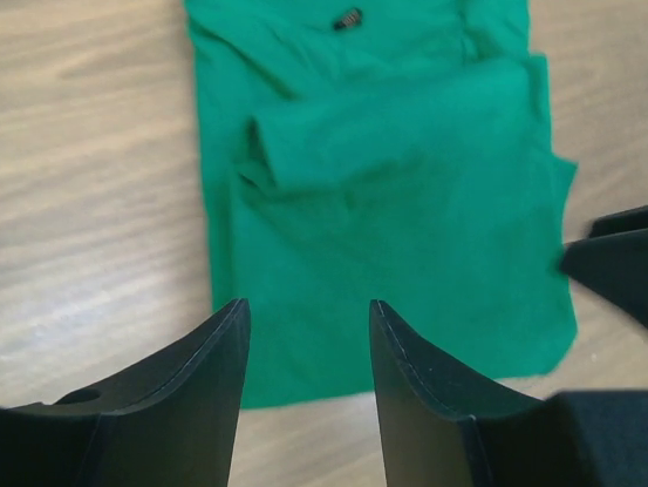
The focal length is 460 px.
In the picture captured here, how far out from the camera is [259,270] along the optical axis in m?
0.247

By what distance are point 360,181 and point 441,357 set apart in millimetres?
171

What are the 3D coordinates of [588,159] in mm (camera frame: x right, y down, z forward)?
(183, -58, 315)

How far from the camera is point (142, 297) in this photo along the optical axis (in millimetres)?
242

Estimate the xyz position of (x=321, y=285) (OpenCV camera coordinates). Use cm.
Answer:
(-0.1, 2.4, 25.8)

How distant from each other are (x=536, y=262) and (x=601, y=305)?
67mm

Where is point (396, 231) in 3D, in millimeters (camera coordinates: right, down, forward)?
(42, -7, 268)

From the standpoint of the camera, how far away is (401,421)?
8.8cm

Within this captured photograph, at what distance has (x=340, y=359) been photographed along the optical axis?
25.8cm

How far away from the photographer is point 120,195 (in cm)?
24.1

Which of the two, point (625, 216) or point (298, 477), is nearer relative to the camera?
point (625, 216)

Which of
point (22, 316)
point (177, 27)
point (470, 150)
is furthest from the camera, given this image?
point (470, 150)

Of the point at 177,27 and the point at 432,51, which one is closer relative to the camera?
the point at 177,27

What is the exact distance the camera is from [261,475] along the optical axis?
0.836 feet

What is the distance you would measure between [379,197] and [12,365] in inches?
8.25

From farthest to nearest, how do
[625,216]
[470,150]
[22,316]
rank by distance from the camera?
[470,150], [22,316], [625,216]

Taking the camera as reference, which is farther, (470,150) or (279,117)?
(470,150)

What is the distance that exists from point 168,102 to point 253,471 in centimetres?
20.8

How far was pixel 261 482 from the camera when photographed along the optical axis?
255 millimetres

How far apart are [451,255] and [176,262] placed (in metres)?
0.159

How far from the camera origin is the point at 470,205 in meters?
0.280

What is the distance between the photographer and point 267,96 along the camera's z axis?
253 millimetres

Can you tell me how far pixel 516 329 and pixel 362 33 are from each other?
20.4 centimetres
